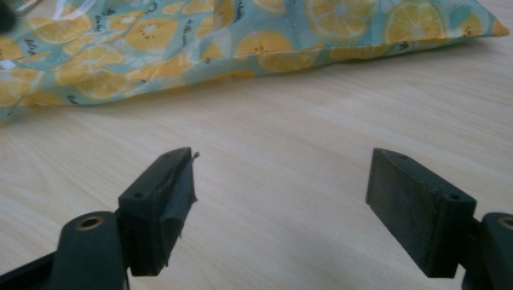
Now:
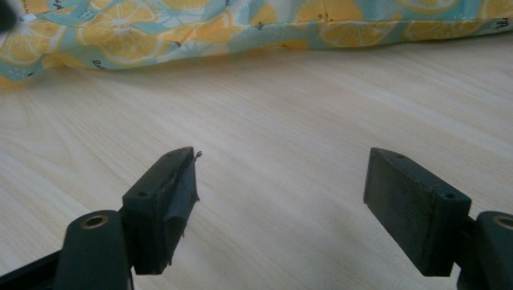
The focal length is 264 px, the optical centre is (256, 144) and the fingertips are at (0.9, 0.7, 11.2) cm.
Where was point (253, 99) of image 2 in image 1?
[208, 121]
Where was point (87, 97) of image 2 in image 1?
[61, 129]
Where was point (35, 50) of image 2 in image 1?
[17, 93]
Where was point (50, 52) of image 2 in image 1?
[30, 93]
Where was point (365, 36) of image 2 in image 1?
[298, 62]
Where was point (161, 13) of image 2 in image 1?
[128, 55]
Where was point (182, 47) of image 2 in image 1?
[146, 83]
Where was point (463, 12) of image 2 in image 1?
[372, 39]
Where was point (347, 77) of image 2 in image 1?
[288, 97]
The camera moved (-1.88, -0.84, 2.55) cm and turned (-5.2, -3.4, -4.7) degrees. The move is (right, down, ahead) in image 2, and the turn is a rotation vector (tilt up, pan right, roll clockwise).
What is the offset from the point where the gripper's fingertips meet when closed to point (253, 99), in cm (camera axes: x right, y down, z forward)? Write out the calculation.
In image 1: (208, 121)
Lens distortion: small
With the camera's turn undone = (208, 121) rotated by (5.2, 3.4, 4.7) degrees = (227, 94)
Disparity in x = 227 − 253 = -26 px
Pixels from centre = 227 − 256 = -29 px
Depth = (focal length × move right − pixels from centre × move ahead) ÷ disparity = (264 × (-1.88) − (-29) × 2.55) ÷ (-26) = (-496.32 − (-73.95)) ÷ (-26) = -422.37 ÷ (-26) = 16.2 cm
Right of the camera = (x − centre x) × depth ÷ focal length = (253 − 256) × 16.2 ÷ 264 = -0.2 cm
Down from the camera = (y − centre y) × depth ÷ focal length = (99 − 144) × 16.2 ÷ 264 = -2.8 cm
From the fingertips = (right, down, depth) − fingertips = (-0.2, -2.8, 16.2) − (0.9, 0.7, 11.2) = (-1.1, -3.5, 5.0) cm
Between the fingers? no
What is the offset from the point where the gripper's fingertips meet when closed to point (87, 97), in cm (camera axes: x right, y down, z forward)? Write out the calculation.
In image 1: (61, 129)
Lens distortion: small
With the camera's turn undone = (61, 129) rotated by (5.2, 3.4, 4.7) degrees = (85, 91)
Disparity in y = 91 − 97 = -6 px, too small to triangulate
Estimated depth ≈ 17.0 cm
Right of the camera = (x − centre x) × depth ÷ focal length = (87 − 256) × 17.0 ÷ 264 = -10.9 cm
Down from the camera = (y − centre y) × depth ÷ focal length = (97 − 144) × 17.0 ÷ 264 = -3.0 cm
From the fingertips = (right, down, depth) − fingertips = (-10.9, -3.0, 17.0) − (0.9, 0.7, 11.2) = (-11.8, -3.7, 5.8) cm
Between the fingers? no
